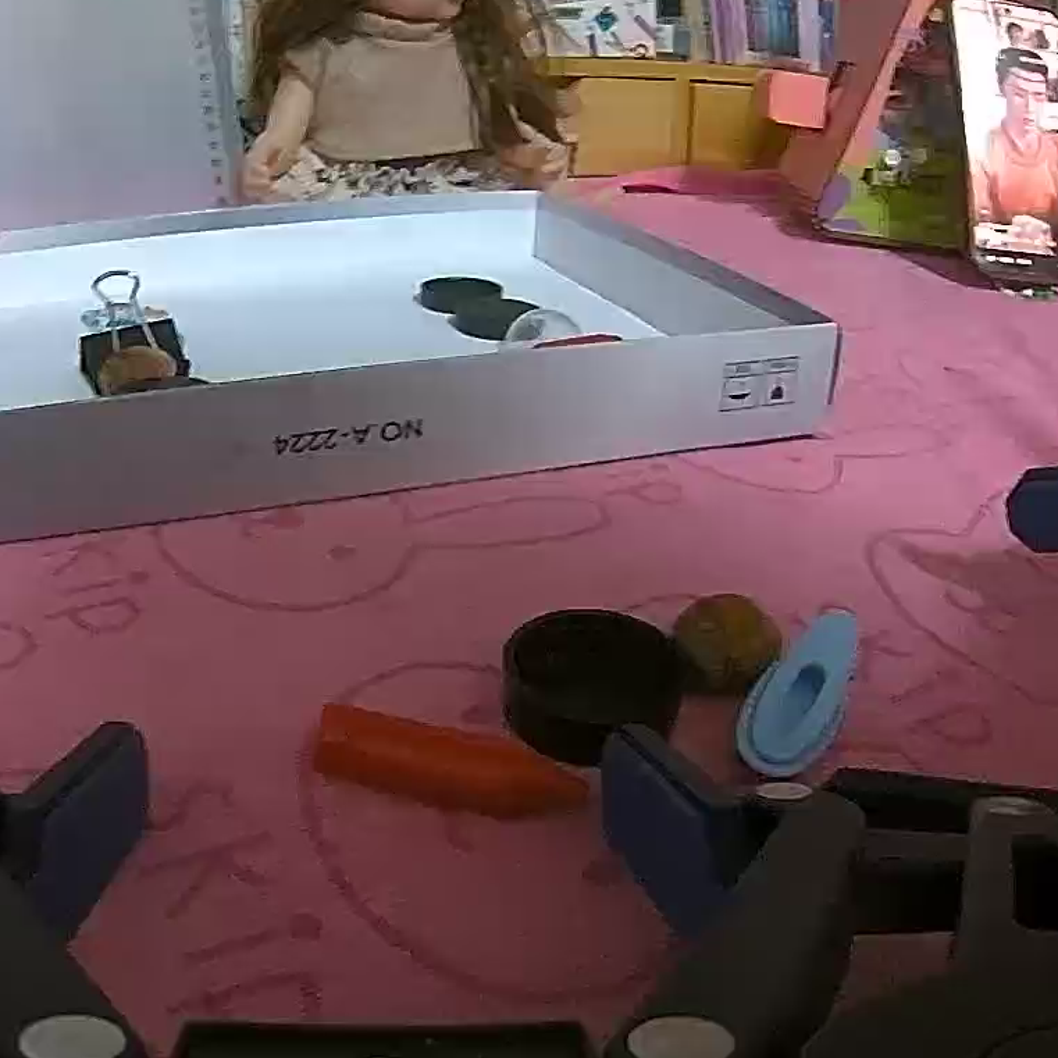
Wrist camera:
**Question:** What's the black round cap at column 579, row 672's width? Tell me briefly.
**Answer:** Probably around 0.032 m.

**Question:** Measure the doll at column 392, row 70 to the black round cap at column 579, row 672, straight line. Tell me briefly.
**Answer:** approx 0.446 m

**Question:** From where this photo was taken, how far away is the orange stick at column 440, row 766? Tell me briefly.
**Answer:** Somewhere near 0.165 m.

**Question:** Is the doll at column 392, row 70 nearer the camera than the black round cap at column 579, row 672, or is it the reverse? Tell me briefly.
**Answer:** Closer: the black round cap

